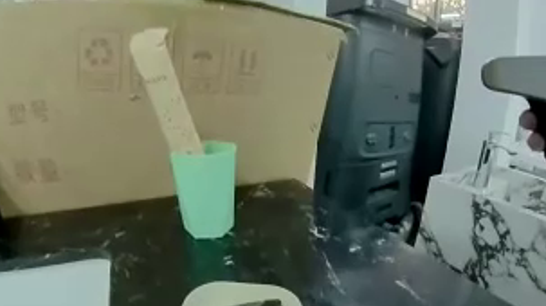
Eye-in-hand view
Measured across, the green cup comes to 5.6 centimeters.
